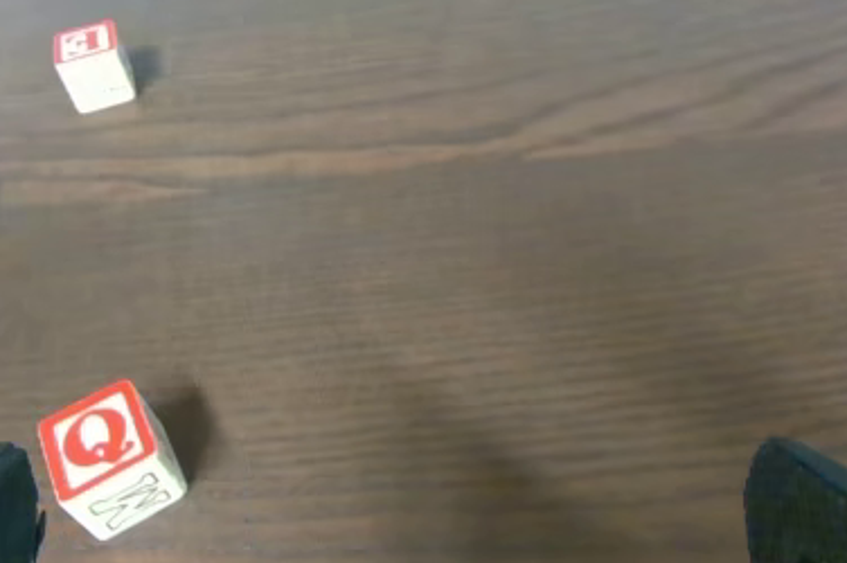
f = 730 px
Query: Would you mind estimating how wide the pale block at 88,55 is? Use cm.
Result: 3.2 cm
